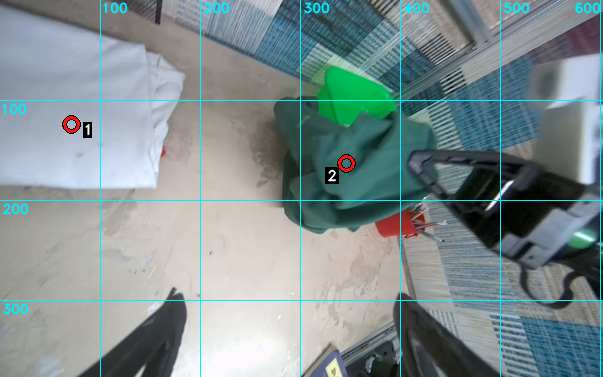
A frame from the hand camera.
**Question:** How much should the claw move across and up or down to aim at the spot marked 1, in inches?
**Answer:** 10.7 inches left / 1.2 inches up.

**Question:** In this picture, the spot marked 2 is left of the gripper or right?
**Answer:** Right.

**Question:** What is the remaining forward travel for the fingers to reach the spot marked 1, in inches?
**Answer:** 8.3 inches.

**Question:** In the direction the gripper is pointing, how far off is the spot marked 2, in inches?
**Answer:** 5.8 inches.

